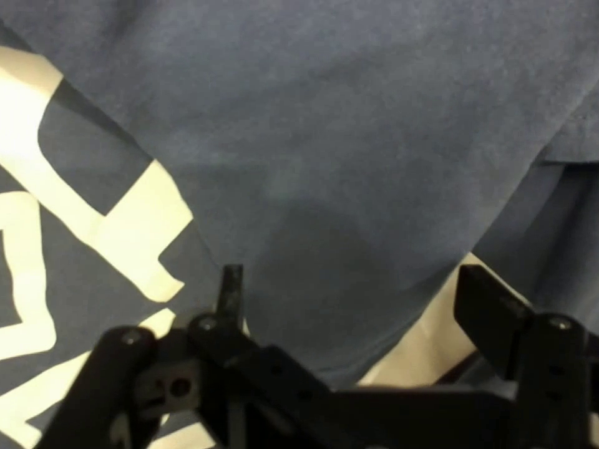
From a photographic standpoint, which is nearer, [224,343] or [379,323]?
[224,343]

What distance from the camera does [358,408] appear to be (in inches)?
3.30

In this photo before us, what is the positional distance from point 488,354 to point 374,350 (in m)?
0.061

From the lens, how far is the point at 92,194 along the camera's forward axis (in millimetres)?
174

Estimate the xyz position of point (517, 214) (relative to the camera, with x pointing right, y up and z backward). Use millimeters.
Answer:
(86, 4, -189)

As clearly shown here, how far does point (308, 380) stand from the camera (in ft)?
0.298

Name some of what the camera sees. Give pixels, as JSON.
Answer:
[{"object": "t-shirt", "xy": [334, 124]}]

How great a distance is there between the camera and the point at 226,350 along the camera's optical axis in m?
0.104

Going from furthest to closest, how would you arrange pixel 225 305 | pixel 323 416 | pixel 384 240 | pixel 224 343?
pixel 384 240, pixel 225 305, pixel 224 343, pixel 323 416

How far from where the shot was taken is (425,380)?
0.217m

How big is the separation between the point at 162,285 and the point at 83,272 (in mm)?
32

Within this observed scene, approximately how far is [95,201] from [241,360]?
112mm

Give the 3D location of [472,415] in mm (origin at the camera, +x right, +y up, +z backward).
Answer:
(33, -37, -92)

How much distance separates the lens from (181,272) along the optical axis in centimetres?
18.8

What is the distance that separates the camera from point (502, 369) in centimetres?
13.8

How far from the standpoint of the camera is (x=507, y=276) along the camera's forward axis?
200 millimetres

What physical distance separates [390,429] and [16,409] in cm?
18.5

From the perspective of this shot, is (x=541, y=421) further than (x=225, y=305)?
No
